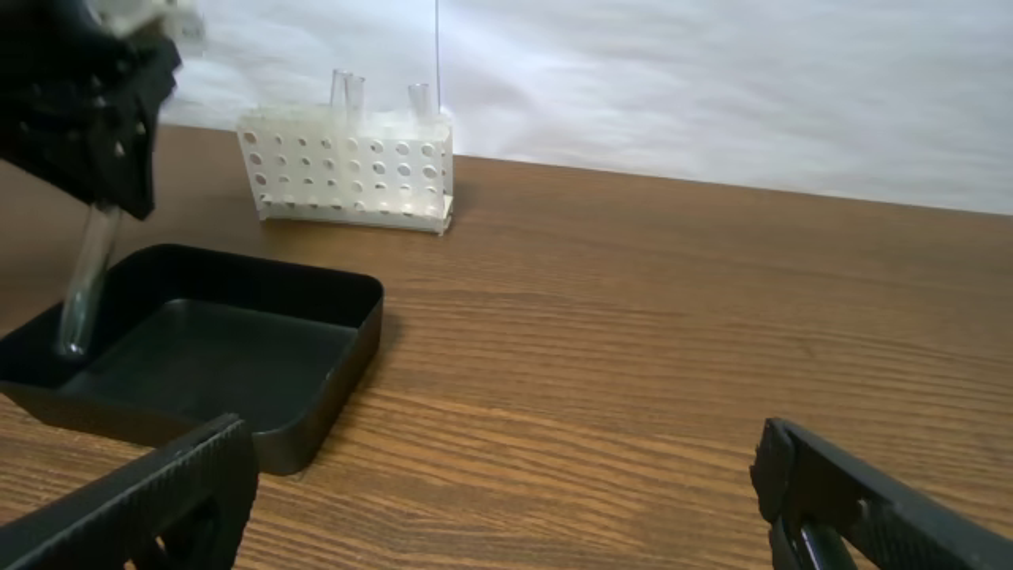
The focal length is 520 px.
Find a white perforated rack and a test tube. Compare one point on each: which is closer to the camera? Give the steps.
White perforated rack: at (345, 167), depth: about 44.1 cm
Test tube: at (103, 214), depth: about 29.0 cm
Compare the depths: 29.0 < 44.1
Closer to the camera: test tube
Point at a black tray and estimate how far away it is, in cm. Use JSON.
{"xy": [241, 334], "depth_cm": 35.0}
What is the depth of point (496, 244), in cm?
46.3
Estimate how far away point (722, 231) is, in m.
0.498
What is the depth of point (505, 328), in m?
0.369
